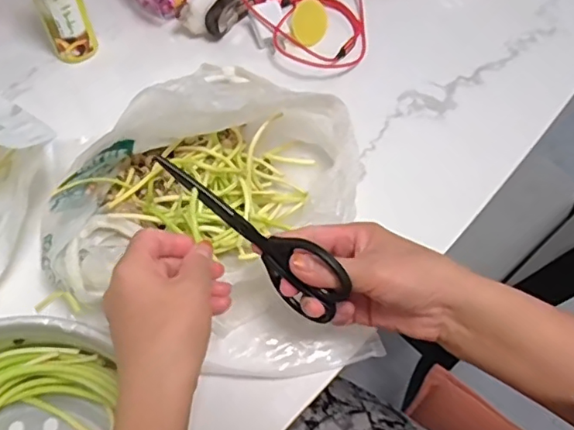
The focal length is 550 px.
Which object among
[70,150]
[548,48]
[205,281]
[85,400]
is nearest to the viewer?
[205,281]

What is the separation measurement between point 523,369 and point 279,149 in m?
0.295

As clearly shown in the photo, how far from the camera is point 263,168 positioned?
1.755 ft

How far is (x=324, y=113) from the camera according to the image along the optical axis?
0.502m

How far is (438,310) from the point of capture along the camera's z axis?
1.183 feet

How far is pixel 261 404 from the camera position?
60.8cm

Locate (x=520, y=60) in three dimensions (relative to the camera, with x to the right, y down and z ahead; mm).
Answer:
(264, -176, 642)

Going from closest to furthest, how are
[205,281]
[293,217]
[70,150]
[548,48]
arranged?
1. [205,281]
2. [293,217]
3. [70,150]
4. [548,48]

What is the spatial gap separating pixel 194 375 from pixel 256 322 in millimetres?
167

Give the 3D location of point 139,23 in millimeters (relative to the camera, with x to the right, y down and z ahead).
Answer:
(-188, -244, 683)

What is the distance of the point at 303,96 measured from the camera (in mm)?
477

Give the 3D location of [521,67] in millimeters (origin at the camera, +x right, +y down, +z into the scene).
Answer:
(264, -167, 636)

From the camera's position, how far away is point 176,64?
707 millimetres

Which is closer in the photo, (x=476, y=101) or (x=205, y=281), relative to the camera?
(x=205, y=281)

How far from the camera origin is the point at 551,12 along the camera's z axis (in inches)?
26.86

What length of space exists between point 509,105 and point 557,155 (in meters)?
0.941

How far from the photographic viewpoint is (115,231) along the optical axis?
1.571 ft

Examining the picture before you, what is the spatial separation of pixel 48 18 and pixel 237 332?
15.94 inches

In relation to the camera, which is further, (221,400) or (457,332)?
(221,400)

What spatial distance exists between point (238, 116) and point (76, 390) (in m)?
0.257

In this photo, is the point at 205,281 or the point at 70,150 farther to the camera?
the point at 70,150

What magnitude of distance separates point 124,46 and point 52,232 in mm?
336

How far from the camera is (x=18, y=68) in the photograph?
0.635 metres
